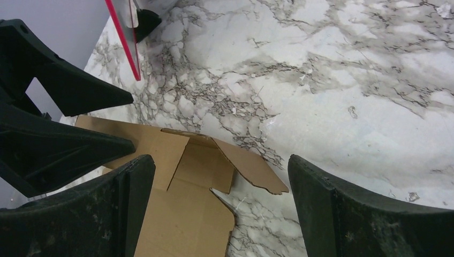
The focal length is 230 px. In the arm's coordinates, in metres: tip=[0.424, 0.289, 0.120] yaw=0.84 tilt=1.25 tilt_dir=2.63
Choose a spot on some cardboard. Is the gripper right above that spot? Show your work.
Cardboard: pixel (188, 225)
Spot straight below the gripper: (276, 174)
Offset right in the image ~ -0.122 m
Offset up in the image ~ -0.051 m
Image right, in the arm's axes = (cos(yaw), sin(yaw)) = (cos(0.84), sin(0.84)) = (0.667, 0.745)
Image up, in the arm's axes = (-sin(yaw), cos(yaw)) = (-0.745, 0.667)
Move = offset right * image right + offset up * image up = -0.122 * (0.667, 0.745) + (-0.051) * (-0.745, 0.667) = (-0.043, -0.125) m
Goal = tip + move = (0.424, 0.289) + (-0.043, -0.125) = (0.381, 0.164) m
Distance to move = sqrt((-0.043)**2 + (-0.125)**2) = 0.132 m
Lined up (within 0.02 m)? 0.132 >= 0.02, so no
